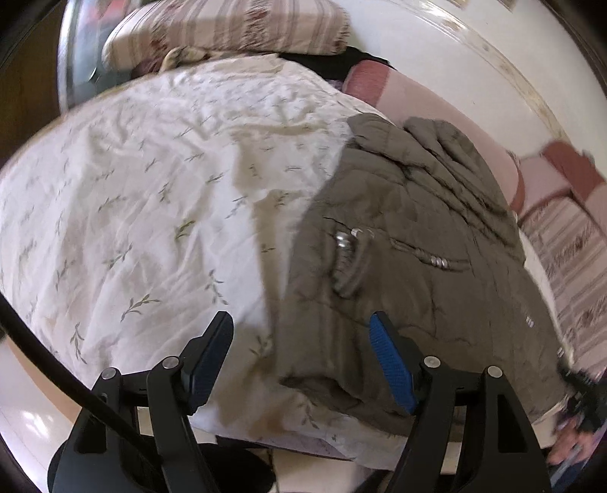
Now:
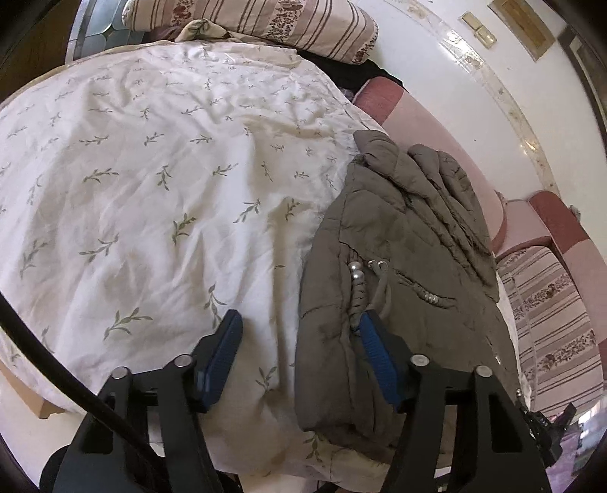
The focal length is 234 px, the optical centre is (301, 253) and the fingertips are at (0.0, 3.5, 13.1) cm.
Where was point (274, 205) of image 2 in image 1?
[261, 197]
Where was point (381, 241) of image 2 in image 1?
[373, 212]
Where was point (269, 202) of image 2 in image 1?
[256, 196]
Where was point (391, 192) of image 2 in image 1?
[384, 167]
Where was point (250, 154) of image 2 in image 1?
[237, 159]
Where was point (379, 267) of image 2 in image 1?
[360, 232]
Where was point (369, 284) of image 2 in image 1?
[356, 251]
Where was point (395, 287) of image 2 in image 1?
[391, 253]
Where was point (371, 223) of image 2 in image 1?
[359, 197]
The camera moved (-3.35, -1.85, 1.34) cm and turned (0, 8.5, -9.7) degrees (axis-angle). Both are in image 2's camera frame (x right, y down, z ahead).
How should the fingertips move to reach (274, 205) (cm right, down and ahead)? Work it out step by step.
Same point in image 1: (261, 197)
Lens distortion: small
With the camera's turn undone = (261, 197) rotated by (0, -8.5, 9.7) degrees = (235, 186)
Shift in x = 235 - 274 = -39 px
Pixels from centre = 235 - 301 = -66 px
Depth = (focal length × move right - pixels from centre × move ahead) / shift = (234 × (-3.35) - (-66) × 1.34) / (-39) = (-783.9 - (-88.44)) / (-39) = -695.46 / (-39) = 17.8 cm
Right of the camera = (x - centre x) × depth / focal length = (274 - 301) × 17.8 / 234 = -2.1 cm
Down from the camera = (y - centre y) × depth / focal length = (205 - 253) × 17.8 / 234 = -3.7 cm
From the fingertips = (right, down, depth) - fingertips = (-2.1, -3.7, 17.8) - (0.0, 3.5, 13.1) = (-2.1, -7.2, 4.7) cm
Would closing now pinch that exact spot? no
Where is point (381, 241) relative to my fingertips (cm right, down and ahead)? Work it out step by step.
Same point in image 1: (373, 212)
Lens distortion: small
With the camera's turn undone = (373, 212) rotated by (0, -8.5, 9.7) degrees = (342, 223)
Shift in x = 342 - 381 = -39 px
Pixels from centre = 342 - 301 = 41 px
Depth = (focal length × move right - pixels from centre × move ahead) / shift = (234 × (-3.35) - 41 × 1.34) / (-39) = (-783.9 - 54.94) / (-39) = -838.84 / (-39) = 21.5 cm
Right of the camera ≈ 7.6 cm
Down from the camera ≈ -1.2 cm
From the fingertips = (right, down, depth) - fingertips = (7.6, -1.2, 21.5) - (0.0, 3.5, 13.1) = (7.6, -4.7, 8.4) cm
Would closing now pinch that exact spot? no
